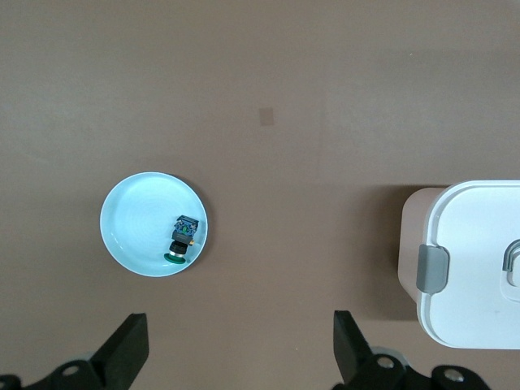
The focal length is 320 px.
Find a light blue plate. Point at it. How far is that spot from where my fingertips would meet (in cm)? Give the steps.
Where the fingertips would meet: pixel (242, 317), depth: about 16.4 cm
Light blue plate: pixel (143, 206), depth: about 55.3 cm
Forward = object depth - fingertip depth = 55.3 - 16.4 = 38.9 cm
Right of the fingertips: about -20.0 cm
Down from the fingertips: about -4.8 cm
Straight-line distance = sqrt(forward^2 + right^2 + down^2) = sqrt(38.9^2 + (-20.0)^2 + (-4.8)^2) = 44.0 cm
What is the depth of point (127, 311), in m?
0.58
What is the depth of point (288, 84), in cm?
53.0
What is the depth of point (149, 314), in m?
0.58
